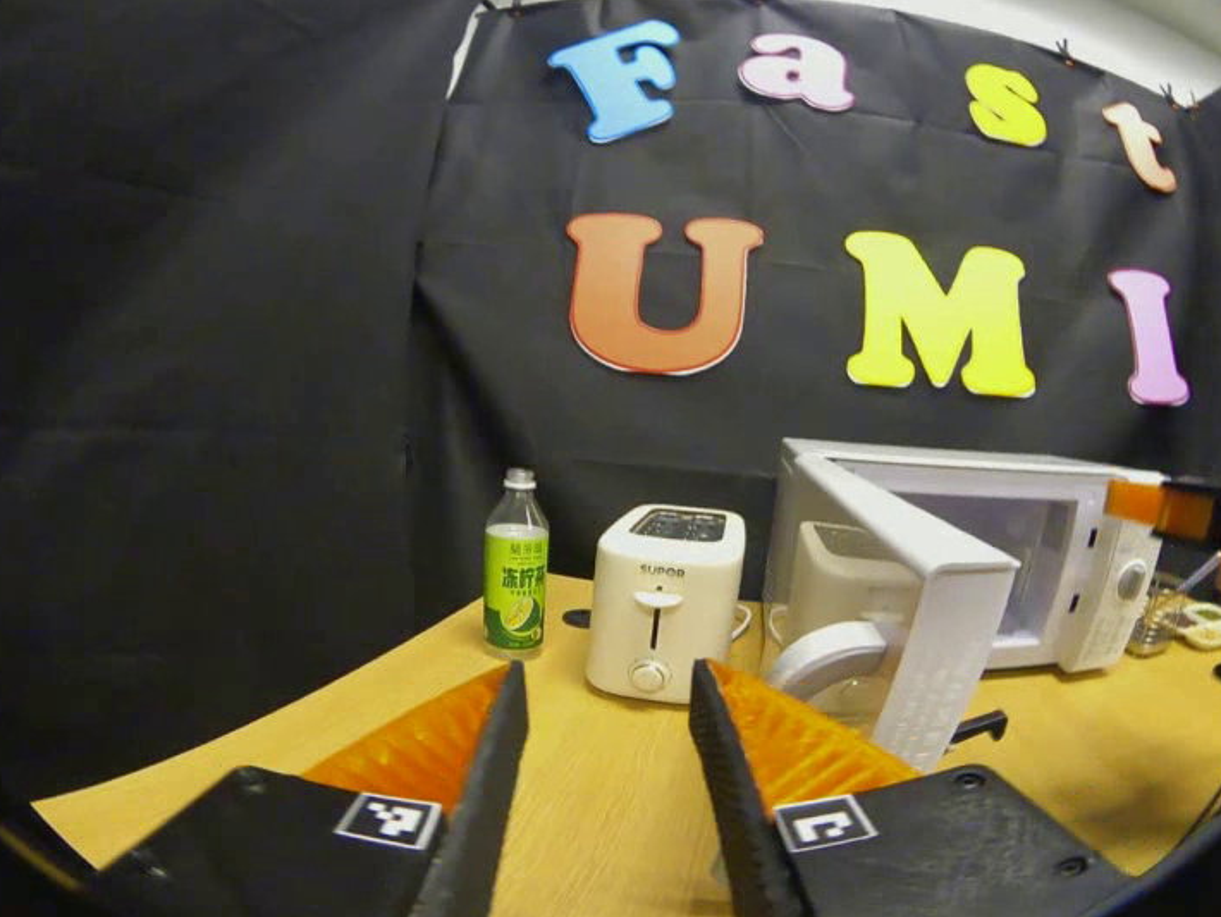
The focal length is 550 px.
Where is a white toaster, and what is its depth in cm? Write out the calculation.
Location: (669, 549)
Opposite edges: (592, 597), (739, 610)
Span in pixels = √((739 − 592)² + (610 − 597)²) = 148 px
True span ≈ 11.8 cm
Depth = focal length × true span ÷ span in pixels = 550 × 11.8 ÷ 148 = 43.9 cm
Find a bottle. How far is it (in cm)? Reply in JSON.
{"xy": [516, 532], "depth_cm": 47.0}
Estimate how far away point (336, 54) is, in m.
0.596
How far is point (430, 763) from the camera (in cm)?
8.8
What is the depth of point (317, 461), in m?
0.713
